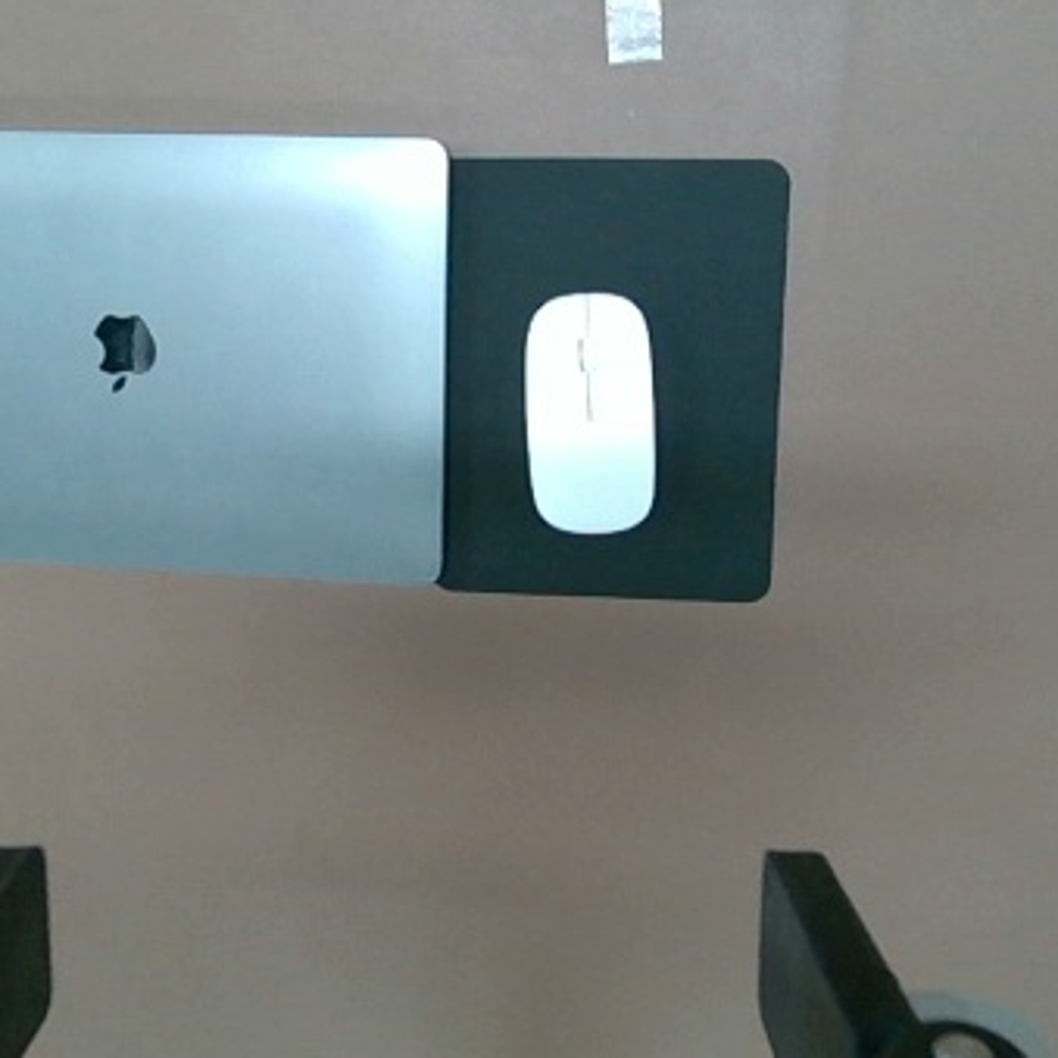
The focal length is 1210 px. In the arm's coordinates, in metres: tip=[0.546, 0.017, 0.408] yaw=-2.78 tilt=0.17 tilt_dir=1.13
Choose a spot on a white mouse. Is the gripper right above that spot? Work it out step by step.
White mouse: at (588, 363)
Going straight down, the gripper lands at: (568, 377)
Offset right in the image ≈ 0.010 m
Offset up in the image ≈ 0.006 m
Image right, in the arm's axes = (cos(yaw), sin(yaw)) = (cos(-2.78), sin(-2.78)) = (-0.935, -0.354)
Image up, in the arm's axes = (-sin(yaw), cos(yaw)) = (0.354, -0.935)
Move = offset right × image right + offset up × image up = 0.010 × (-0.935, -0.354) + 0.006 × (0.354, -0.935) = (-0.007, -0.009) m
Target = tip + move = (0.546, 0.017) + (-0.007, -0.009) = (0.539, 0.008) m
Distance to move = √((-0.007)² + (-0.009)²) = 0.011 m
Lined up (within 0.02 m)? 0.011 < 0.02, so yes
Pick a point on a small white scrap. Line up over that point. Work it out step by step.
Small white scrap: at (631, 10)
Going straight down, the gripper lands at: (568, 377)
Offset right in the image ≈ 0.029 m
Offset up in the image ≈ 0.161 m
Image right, in the arm's axes = (cos(yaw), sin(yaw)) = (cos(-2.78), sin(-2.78)) = (-0.935, -0.354)
Image up, in the arm's axes = (-sin(yaw), cos(yaw)) = (0.354, -0.935)
Move = offset right × image right + offset up × image up = 0.029 × (-0.935, -0.354) + 0.161 × (0.354, -0.935) = (0.030, -0.161) m
Target = tip + move = (0.546, 0.017) + (0.030, -0.161) = (0.576, -0.144) m
Distance to move = √(0.030² + (-0.161)²) = 0.164 m
Lined up already (within 0.02 m)? 0.164 ≥ 0.02, so no
